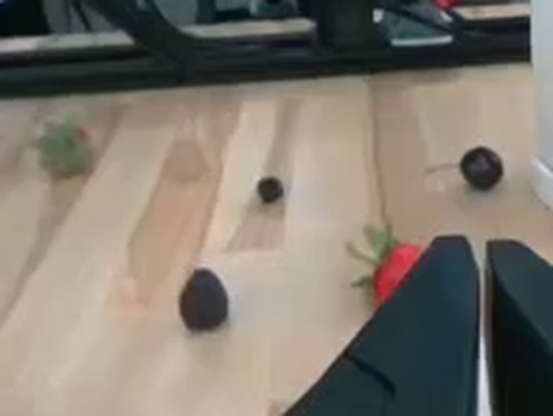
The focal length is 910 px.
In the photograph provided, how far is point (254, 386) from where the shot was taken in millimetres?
397

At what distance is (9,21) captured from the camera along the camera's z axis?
183.6 centimetres

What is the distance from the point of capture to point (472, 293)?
8.8 cm

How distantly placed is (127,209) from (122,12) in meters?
0.257

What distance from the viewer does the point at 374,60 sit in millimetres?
737

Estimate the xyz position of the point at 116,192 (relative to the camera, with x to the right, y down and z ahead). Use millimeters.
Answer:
(-96, -11, 589)

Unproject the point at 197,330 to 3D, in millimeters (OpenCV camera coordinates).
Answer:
(-34, 55, 439)

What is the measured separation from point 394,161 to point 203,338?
8.02 inches

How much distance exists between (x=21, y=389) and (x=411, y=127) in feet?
1.046

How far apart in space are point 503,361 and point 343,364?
0.065 feet

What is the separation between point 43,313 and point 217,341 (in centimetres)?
9.4

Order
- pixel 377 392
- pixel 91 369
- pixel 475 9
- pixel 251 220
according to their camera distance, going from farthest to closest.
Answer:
pixel 475 9 → pixel 251 220 → pixel 91 369 → pixel 377 392

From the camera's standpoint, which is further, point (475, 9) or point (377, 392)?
point (475, 9)

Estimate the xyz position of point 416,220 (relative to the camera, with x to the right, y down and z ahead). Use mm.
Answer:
(79, 7, 509)

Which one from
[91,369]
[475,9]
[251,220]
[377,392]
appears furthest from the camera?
[475,9]

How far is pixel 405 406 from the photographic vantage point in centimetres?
6.8

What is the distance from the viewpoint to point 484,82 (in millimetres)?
695

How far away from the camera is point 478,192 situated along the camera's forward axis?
1.746 feet

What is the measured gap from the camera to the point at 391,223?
20.05 inches

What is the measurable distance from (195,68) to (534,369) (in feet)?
2.286

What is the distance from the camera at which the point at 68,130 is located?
627 millimetres

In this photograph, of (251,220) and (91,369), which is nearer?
(91,369)
